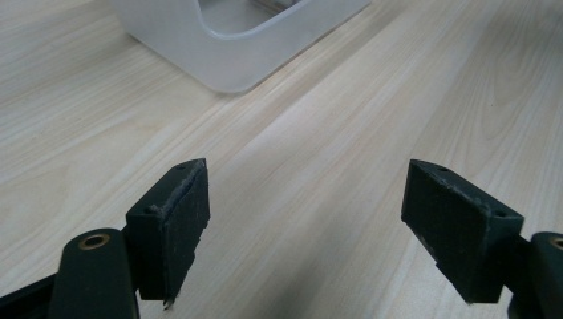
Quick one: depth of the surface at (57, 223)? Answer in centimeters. 14.1 cm
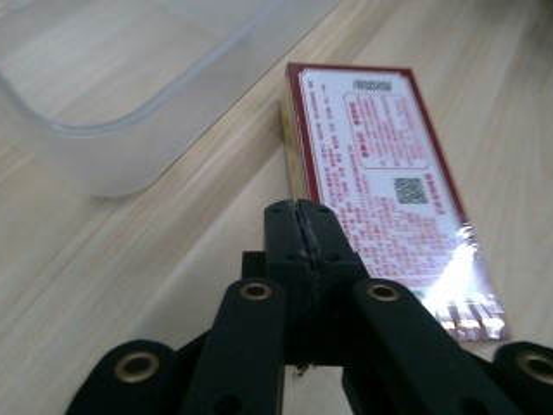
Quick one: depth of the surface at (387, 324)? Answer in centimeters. 6.3 cm
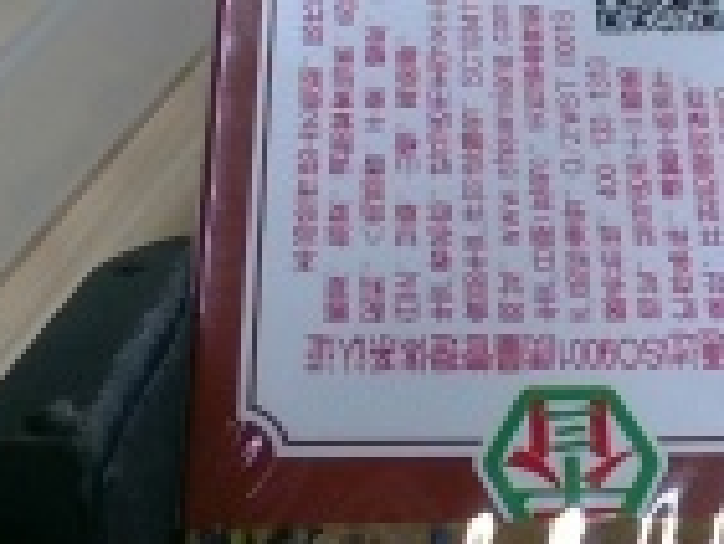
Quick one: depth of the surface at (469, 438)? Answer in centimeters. 8.4 cm
